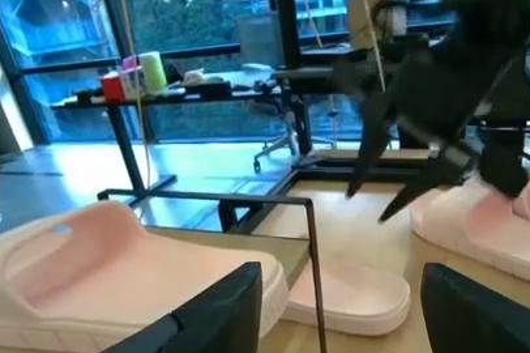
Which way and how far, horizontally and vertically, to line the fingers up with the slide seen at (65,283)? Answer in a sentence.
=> 16.0 cm to the left and 7.7 cm down should do it.
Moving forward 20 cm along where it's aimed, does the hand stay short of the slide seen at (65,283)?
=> no
